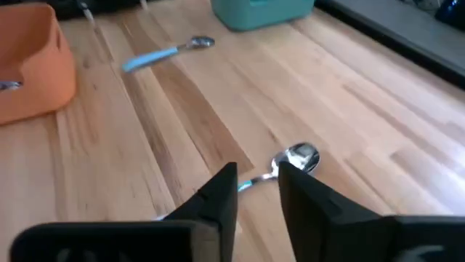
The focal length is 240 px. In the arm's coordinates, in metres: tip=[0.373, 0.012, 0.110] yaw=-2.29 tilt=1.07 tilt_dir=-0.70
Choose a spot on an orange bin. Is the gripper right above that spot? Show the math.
Orange bin: at (36, 55)
Where the gripper would land: (253, 246)
Offset right in the image ~ -0.226 m
Offset up in the image ~ 0.167 m
Image right, in the arm's axes = (cos(yaw), sin(yaw)) = (cos(-2.29), sin(-2.29)) = (-0.659, -0.752)
Image up, in the arm's axes = (-sin(yaw), cos(yaw)) = (0.752, -0.659)
Move = offset right * image right + offset up * image up = -0.226 * (-0.659, -0.752) + 0.167 * (0.752, -0.659) = (0.275, 0.060) m
New position = tip + move = (0.373, 0.012) + (0.275, 0.060) = (0.648, 0.072) m
Length of the move = sqrt(0.275**2 + 0.060**2) = 0.281 m
Lined up (within 0.02 m)? 0.281 >= 0.02, so no
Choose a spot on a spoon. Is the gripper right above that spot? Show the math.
Spoon: at (199, 42)
Where the gripper would land: (253, 246)
Offset right in the image ~ -0.076 m
Offset up in the image ~ 0.312 m
Image right, in the arm's axes = (cos(yaw), sin(yaw)) = (cos(-2.29), sin(-2.29)) = (-0.659, -0.752)
Image up, in the arm's axes = (-sin(yaw), cos(yaw)) = (0.752, -0.659)
Move = offset right * image right + offset up * image up = -0.076 * (-0.659, -0.752) + 0.312 * (0.752, -0.659) = (0.285, -0.148) m
New position = tip + move = (0.373, 0.012) + (0.285, -0.148) = (0.658, -0.136) m
Length of the move = sqrt(0.285**2 + (-0.148)**2) = 0.321 m
Lined up (within 0.02 m)? 0.321 >= 0.02, so no
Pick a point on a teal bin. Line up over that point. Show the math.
Teal bin: at (245, 14)
Where the gripper would land: (253, 246)
Offset right in the image ~ 0.002 m
Offset up in the image ~ 0.351 m
Image right, in the arm's axes = (cos(yaw), sin(yaw)) = (cos(-2.29), sin(-2.29)) = (-0.659, -0.752)
Image up, in the arm's axes = (-sin(yaw), cos(yaw)) = (0.752, -0.659)
Move = offset right * image right + offset up * image up = 0.002 * (-0.659, -0.752) + 0.351 * (0.752, -0.659) = (0.263, -0.233) m
New position = tip + move = (0.373, 0.012) + (0.263, -0.233) = (0.636, -0.221) m
Length of the move = sqrt(0.263**2 + (-0.233)**2) = 0.351 m
Lined up already (within 0.02 m)? 0.351 >= 0.02, so no
